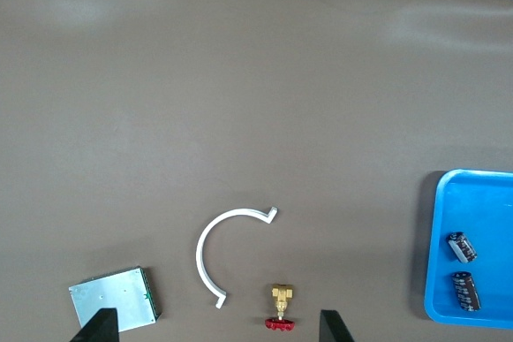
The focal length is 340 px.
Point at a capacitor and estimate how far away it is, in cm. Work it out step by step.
Location: (463, 284)
Endpoints: (459, 272), (472, 310)
Size in pixels = sqrt((472 - 459)^2 + (310 - 272)^2) = 40 px
Physical size: about 6.7 cm
Depth = focal length * physical size / size in pixels = 340 * 6.7 / 40 = 57.0 cm
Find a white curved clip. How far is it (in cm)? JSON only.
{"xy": [267, 217], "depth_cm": 58.0}
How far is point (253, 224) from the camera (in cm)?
60.6
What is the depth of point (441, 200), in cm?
56.4
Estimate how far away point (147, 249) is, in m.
0.613
